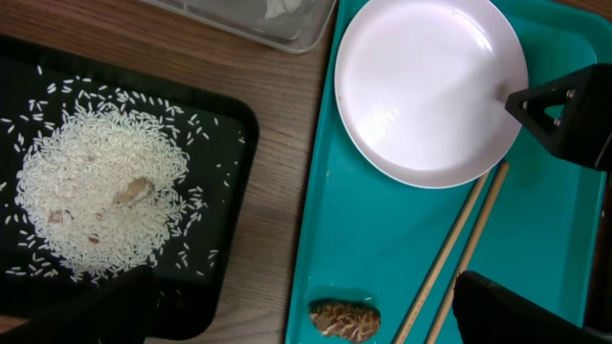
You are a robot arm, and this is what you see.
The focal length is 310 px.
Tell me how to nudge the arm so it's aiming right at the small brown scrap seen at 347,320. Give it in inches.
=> right: 1.4; down: 6.1
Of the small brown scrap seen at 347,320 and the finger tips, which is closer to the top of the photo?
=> the finger tips
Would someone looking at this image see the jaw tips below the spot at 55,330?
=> no
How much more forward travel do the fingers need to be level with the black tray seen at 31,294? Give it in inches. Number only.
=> 4.1
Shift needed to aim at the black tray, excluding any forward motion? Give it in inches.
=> left: 8.5; down: 4.7
